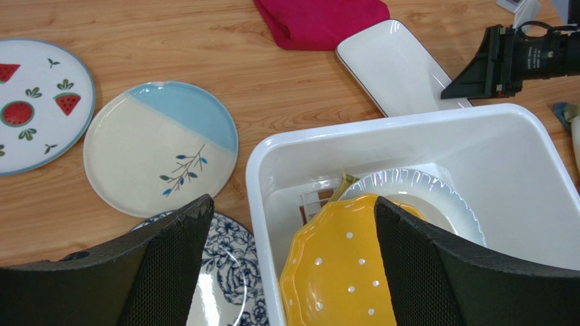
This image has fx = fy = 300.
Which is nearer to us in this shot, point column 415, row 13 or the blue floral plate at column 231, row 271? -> That's the blue floral plate at column 231, row 271.
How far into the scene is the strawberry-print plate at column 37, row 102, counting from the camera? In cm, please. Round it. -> Roughly 41 cm from the viewpoint.
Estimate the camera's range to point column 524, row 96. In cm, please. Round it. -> Estimated at 57 cm.
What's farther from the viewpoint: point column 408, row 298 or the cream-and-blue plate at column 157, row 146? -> The cream-and-blue plate at column 157, row 146, it's more distant.
